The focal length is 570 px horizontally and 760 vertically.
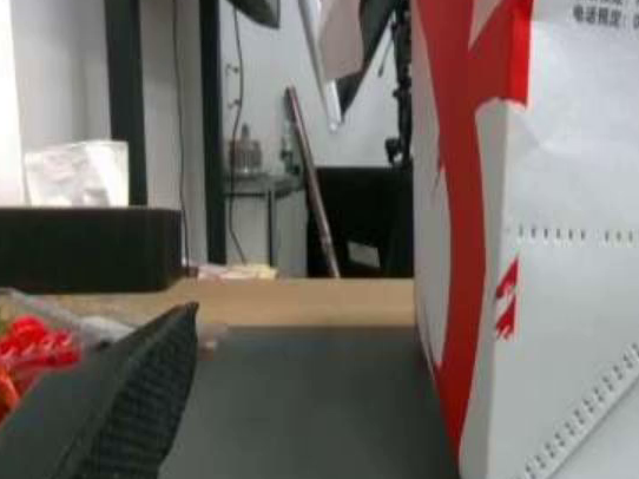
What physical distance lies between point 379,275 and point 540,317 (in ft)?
8.263

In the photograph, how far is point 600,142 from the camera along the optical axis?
0.188 meters

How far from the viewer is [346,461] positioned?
29.2 centimetres

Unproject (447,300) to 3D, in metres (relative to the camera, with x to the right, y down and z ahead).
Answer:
(0.062, 0.022, 0.267)

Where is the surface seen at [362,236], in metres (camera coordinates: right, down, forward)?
(0.215, -0.009, 2.732)

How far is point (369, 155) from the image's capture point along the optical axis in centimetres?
271.7

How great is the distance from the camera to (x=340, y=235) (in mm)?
2801

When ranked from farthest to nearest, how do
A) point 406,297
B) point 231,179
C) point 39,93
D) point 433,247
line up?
1. point 231,179
2. point 39,93
3. point 406,297
4. point 433,247

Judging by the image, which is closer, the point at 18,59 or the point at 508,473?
the point at 508,473

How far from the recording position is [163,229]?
28.91 inches

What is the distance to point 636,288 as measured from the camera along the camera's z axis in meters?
0.189

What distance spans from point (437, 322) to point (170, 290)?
520mm

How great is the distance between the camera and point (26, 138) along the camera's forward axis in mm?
839

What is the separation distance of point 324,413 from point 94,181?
515mm

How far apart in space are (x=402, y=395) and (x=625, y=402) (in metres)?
0.191

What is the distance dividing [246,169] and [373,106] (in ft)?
2.985

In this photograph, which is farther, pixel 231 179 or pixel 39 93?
pixel 231 179

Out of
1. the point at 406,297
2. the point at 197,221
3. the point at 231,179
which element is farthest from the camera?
the point at 231,179

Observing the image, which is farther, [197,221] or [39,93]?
[197,221]

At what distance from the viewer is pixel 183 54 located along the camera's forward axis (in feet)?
4.251

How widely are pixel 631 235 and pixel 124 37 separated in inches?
34.66

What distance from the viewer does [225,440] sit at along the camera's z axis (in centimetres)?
33.0

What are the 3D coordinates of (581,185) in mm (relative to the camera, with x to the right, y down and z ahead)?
(91, -14, 189)
